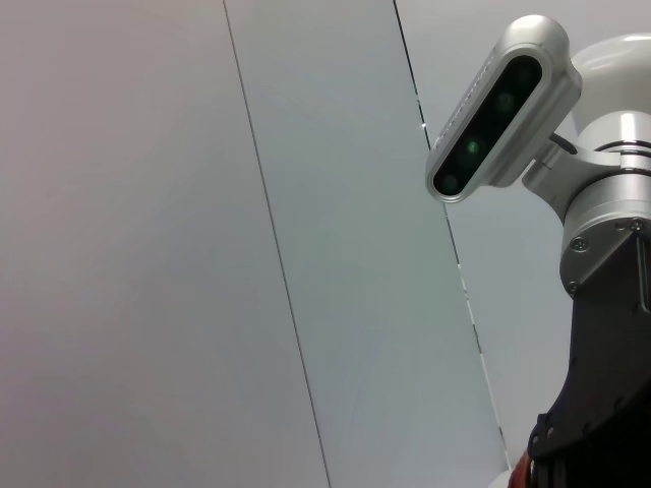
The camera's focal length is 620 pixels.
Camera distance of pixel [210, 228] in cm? 60.5 centimeters
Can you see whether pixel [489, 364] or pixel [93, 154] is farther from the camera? pixel [489, 364]
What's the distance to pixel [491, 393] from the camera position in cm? 95.7 centimeters
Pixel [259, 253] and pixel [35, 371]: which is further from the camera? pixel [259, 253]
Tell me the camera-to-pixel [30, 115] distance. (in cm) 49.7 centimeters
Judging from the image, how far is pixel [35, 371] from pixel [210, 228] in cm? 21.3 centimeters
